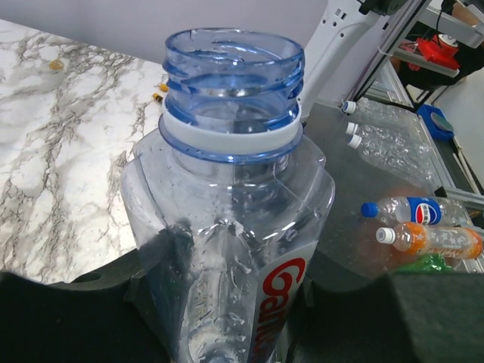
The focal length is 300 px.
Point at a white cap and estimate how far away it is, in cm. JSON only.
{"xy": [386, 234], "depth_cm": 56.8}
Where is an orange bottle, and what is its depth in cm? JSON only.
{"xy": [412, 238], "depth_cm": 55.9}
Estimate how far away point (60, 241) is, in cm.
43.1
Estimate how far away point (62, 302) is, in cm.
4.5
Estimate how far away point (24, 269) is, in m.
0.398
